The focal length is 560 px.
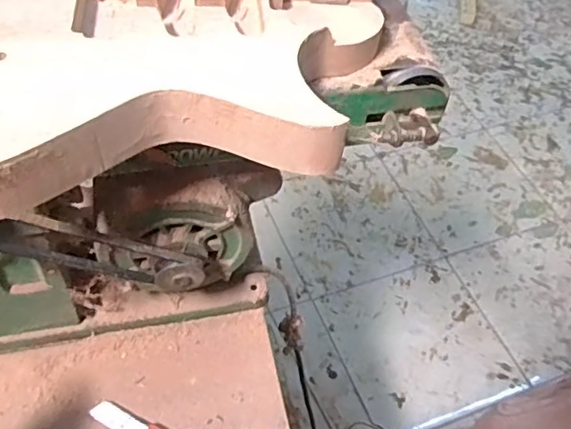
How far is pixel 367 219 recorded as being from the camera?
1598 mm

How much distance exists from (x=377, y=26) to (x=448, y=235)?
4.014 feet

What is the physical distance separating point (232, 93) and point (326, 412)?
3.403ft

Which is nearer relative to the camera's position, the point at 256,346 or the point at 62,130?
the point at 62,130

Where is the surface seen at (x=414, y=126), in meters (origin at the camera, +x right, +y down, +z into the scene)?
(0.103, -0.070, 0.460)

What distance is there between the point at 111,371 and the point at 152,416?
2.57 inches

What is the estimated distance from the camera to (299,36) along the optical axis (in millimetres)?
392

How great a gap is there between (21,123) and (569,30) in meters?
2.362

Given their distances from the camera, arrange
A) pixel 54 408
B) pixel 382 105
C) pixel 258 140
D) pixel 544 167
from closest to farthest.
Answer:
pixel 258 140 < pixel 382 105 < pixel 54 408 < pixel 544 167

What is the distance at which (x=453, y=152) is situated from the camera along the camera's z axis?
1.779 meters

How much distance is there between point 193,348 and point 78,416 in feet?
0.413

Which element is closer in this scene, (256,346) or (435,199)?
(256,346)

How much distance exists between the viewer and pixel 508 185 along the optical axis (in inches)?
67.41

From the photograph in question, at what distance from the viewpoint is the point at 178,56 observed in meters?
0.367

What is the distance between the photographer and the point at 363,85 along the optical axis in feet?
1.431

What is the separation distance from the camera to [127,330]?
57.6 cm

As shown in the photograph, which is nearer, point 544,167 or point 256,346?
point 256,346

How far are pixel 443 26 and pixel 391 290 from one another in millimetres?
1190

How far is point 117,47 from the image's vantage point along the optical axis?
36.6 cm

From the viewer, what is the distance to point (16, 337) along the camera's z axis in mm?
547

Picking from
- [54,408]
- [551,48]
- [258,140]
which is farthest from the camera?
[551,48]

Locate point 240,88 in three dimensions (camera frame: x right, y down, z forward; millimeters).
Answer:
(-28, -78, 353)

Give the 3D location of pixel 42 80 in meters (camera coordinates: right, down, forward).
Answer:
(-0.148, -0.081, 0.346)
